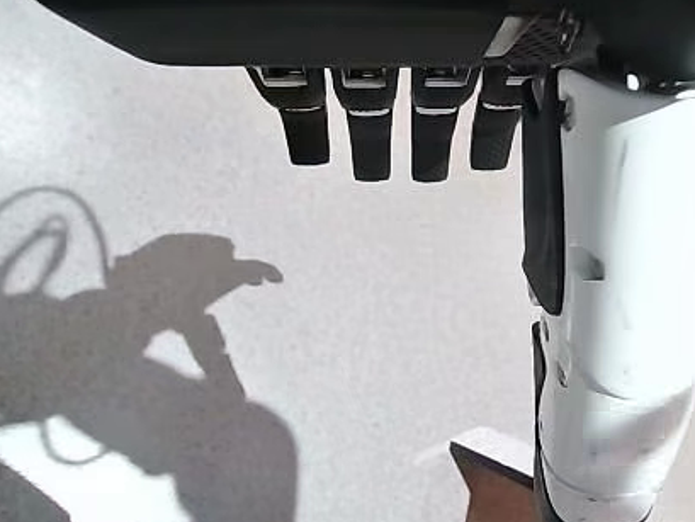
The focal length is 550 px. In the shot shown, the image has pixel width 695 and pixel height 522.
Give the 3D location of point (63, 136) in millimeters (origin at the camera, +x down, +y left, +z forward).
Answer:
(-114, 255, 525)

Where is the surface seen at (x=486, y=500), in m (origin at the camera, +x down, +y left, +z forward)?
(0.262, -0.154, 0.619)

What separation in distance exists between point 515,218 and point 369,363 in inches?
12.25

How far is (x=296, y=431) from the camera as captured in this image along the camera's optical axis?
0.552 metres

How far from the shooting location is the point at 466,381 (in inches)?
25.54

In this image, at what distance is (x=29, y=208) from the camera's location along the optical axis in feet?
1.638

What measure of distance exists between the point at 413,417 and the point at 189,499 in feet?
0.760

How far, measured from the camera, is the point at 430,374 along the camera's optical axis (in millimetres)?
630

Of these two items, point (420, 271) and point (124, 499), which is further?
point (420, 271)

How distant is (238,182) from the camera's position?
590mm

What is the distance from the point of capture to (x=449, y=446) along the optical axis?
0.618 m

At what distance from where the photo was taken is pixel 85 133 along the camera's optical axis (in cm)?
53.4

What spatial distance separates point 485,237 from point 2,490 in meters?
0.550

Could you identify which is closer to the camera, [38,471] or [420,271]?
[38,471]

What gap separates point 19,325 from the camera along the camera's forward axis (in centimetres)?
47.7

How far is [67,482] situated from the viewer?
1.532ft

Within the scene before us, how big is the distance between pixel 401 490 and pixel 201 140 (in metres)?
0.414

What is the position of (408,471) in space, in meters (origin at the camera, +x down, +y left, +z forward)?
(0.217, -0.065, 0.590)

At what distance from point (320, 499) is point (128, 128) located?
0.398 m

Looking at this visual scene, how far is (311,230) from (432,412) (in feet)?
0.789
